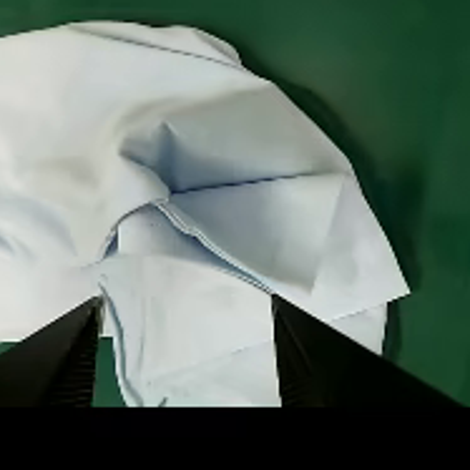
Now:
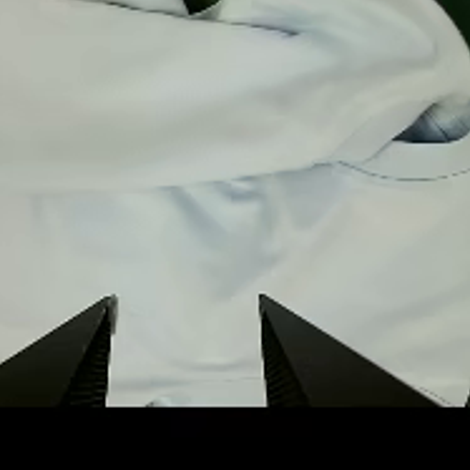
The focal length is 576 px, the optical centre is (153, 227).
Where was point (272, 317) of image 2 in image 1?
on the gripper
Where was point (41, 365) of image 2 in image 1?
on the gripper
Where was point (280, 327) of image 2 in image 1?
on the gripper
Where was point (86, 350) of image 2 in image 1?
on the gripper
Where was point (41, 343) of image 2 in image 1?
on the gripper
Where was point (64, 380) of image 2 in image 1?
on the gripper
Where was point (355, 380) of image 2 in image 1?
on the gripper
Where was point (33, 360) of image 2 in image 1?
on the gripper
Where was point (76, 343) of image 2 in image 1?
on the gripper
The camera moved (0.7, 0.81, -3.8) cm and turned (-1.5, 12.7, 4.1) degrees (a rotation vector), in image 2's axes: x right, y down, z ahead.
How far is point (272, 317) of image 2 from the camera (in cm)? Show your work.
Same point in image 1: it moves with the camera, so can't triangulate
Depth ≈ 15.0 cm
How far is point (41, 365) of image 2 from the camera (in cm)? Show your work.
Same point in image 1: it moves with the camera, so can't triangulate
Depth ≈ 12.1 cm
